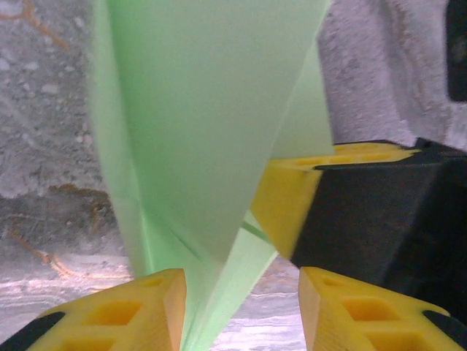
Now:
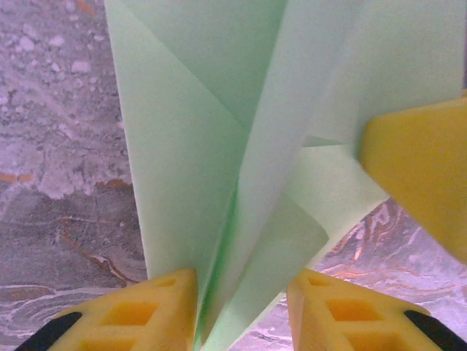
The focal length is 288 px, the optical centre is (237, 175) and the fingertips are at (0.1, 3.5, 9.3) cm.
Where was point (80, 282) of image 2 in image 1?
[20, 275]
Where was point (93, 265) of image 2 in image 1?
[36, 259]
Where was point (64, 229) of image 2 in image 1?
[13, 225]
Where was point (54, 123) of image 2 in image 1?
[17, 133]
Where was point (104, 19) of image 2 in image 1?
[77, 55]
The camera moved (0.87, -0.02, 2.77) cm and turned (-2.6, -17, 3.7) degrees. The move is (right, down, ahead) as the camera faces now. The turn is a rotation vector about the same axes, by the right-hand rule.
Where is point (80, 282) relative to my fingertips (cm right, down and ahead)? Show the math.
In image 1: (20, 275)
Lens distortion: small
With the camera's turn undone = (20, 275) rotated by (2.6, 17, -3.7) degrees = (139, 256)
Disparity in x = 139 - 80 = 59 px
Pixels from centre = 139 - 237 = -98 px
Depth = (focal length * move right - pixels from centre * move ahead) / disparity = (288 * 0.87 - (-98) * 2.77) / 59 = (250.56 - (-271.46)) / 59 = 522.02 / 59 = 8.8 cm
Right of the camera = (x - centre x) * depth / focal length = (80 - 237) * 8.8 / 288 = -4.8 cm
Down from the camera = (y - centre y) * depth / focal length = (282 - 175) * 8.8 / 288 = 3.3 cm
Offset = (right, down, depth) - fingertips = (-4.8, 3.3, 8.8) - (0.1, 3.5, 9.3) = (-4.9, -0.2, -0.5) cm
Between the fingers? no
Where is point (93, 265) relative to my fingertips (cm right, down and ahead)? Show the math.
In image 1: (36, 259)
Lens distortion: small
With the camera's turn undone = (36, 259) rotated by (2.6, 17, -3.7) degrees = (150, 243)
Disparity in x = 150 - 93 = 57 px
Pixels from centre = 150 - 237 = -87 px
Depth = (focal length * move right - pixels from centre * move ahead) / disparity = (288 * 0.87 - (-87) * 2.77) / 57 = (250.56 - (-240.99)) / 57 = 491.55 / 57 = 8.6 cm
Right of the camera = (x - centre x) * depth / focal length = (93 - 237) * 8.6 / 288 = -4.3 cm
Down from the camera = (y - centre y) * depth / focal length = (265 - 175) * 8.6 / 288 = 2.7 cm
Offset = (right, down, depth) - fingertips = (-4.3, 2.7, 8.6) - (0.1, 3.5, 9.3) = (-4.4, -0.8, -0.7) cm
Between the fingers? maybe
